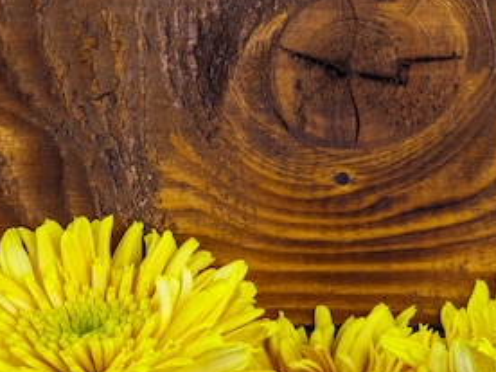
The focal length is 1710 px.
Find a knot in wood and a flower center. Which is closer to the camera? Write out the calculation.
Knot in wood: pixel (369, 62), depth ~ 42.0 cm
Flower center: pixel (87, 335), depth ~ 37.0 cm
Depths: 37.0 < 42.0
Closer: flower center
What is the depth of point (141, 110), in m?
0.42
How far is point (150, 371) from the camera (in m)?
0.36
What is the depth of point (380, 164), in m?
0.42
